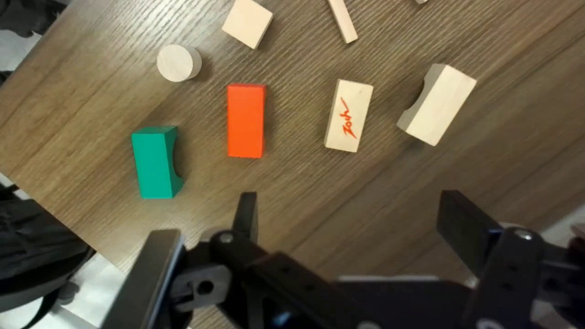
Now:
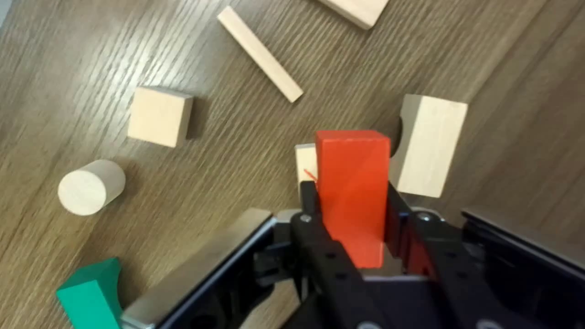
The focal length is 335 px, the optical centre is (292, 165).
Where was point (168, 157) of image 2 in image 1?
[238, 59]
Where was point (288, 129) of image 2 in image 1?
[336, 64]
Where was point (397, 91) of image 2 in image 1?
[427, 60]
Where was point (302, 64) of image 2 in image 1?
[363, 16]
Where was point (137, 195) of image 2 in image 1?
[206, 82]
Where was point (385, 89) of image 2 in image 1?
[418, 55]
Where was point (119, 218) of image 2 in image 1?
[186, 96]
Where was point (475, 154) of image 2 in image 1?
[469, 126]
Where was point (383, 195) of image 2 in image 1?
moved
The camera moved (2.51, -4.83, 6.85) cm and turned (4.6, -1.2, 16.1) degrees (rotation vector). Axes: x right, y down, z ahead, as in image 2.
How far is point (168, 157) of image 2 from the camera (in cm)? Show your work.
In image 1: (238, 59)
Lens distortion: small
Corrected for the turn = (238, 59) rotated by (-4.6, 1.2, -16.1) degrees = (223, 105)
Disparity in x = 223 - 168 = 55 px
Pixels from centre = 223 - 292 = -69 px
Depth = (focal length · move right - pixels from centre · move ahead) / disparity = (335 · 2.51 - (-69) · 6.85) / 55 = (840.85 - (-472.65)) / 55 = 1313.5 / 55 = 23.9 cm
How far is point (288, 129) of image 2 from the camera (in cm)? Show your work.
In image 1: (336, 64)
Lens distortion: small
Corrected for the turn = (336, 64) rotated by (-4.6, 1.2, -16.1) degrees = (317, 83)
Disparity in y = 83 - 129 = -46 px
Pixels from centre = 83 - 165 = -82 px
Depth = (focal length · move down - pixels from centre · move ahead) / disparity = (335 · (-4.83) - (-82) · 6.85) / (-46) = (-1618.05 - (-561.7)) / (-46) = -1056.35 / (-46) = 23.0 cm
